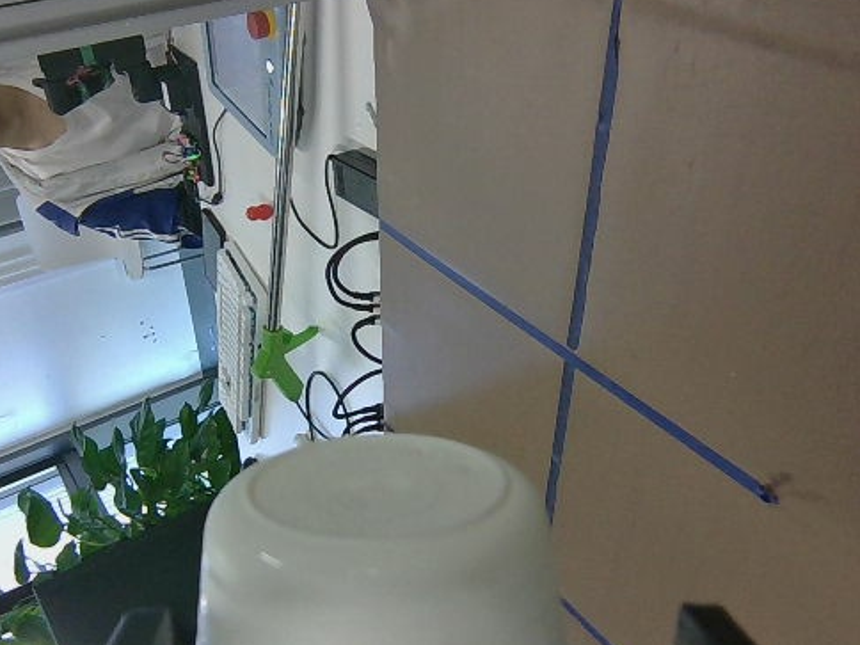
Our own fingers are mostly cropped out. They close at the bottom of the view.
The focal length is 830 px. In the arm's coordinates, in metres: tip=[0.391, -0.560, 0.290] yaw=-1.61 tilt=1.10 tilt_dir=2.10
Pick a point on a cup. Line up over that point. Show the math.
Cup: pixel (381, 615)
Spot straight below the gripper: right of the picture
Gap right in the picture ~ 0.020 m, ignoring height (the point only appears left of the landing spot because of the viewpoint)
Gap up in the picture ~ 0.043 m
Picture right, in the arm's axes = (cos(yaw), sin(yaw)) = (cos(-1.61), sin(-1.61)) = (-0.039, -0.999)
Picture up, in the arm's axes = (-sin(yaw), cos(yaw)) = (0.999, -0.039)
Move = gap right * picture right + gap up * picture up = 0.020 * (-0.039, -0.999) + 0.043 * (0.999, -0.039) = (0.042, -0.022) m
Goal = tip + move = (0.391, -0.560) + (0.042, -0.022) = (0.433, -0.582) m
Length of the move = sqrt(0.042**2 + (-0.022)**2) = 0.047 m
Lined up to begin with (within 0.02 m)? 0.047 >= 0.02, so no
